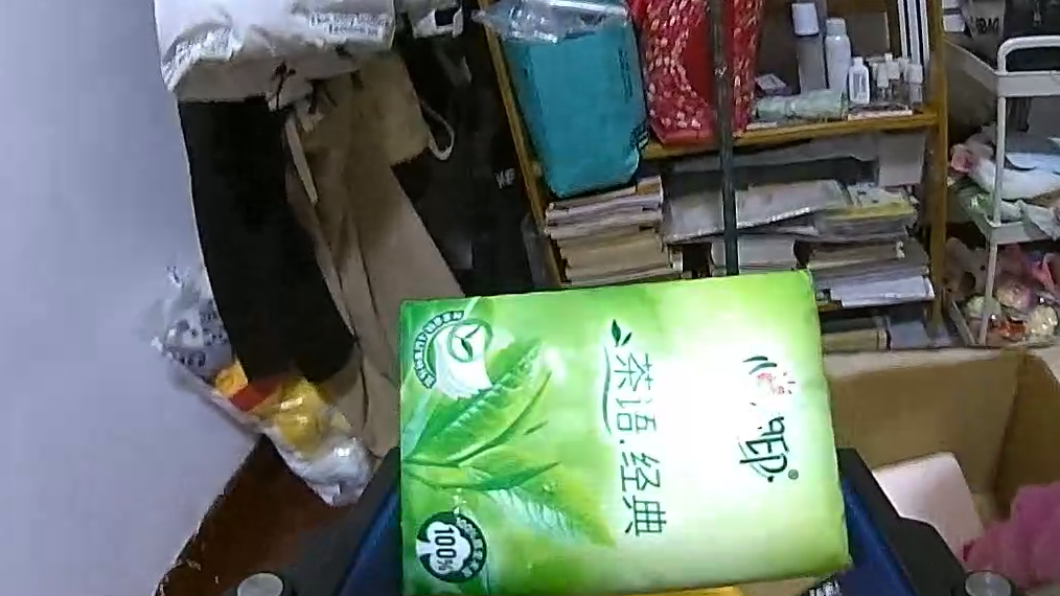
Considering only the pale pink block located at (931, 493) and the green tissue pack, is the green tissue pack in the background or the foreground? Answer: the foreground
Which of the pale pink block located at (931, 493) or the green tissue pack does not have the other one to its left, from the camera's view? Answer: the green tissue pack
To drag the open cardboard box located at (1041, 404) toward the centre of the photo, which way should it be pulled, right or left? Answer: left
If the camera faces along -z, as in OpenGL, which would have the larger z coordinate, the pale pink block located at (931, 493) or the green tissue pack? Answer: the green tissue pack
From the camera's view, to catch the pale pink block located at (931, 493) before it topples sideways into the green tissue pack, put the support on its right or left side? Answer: left
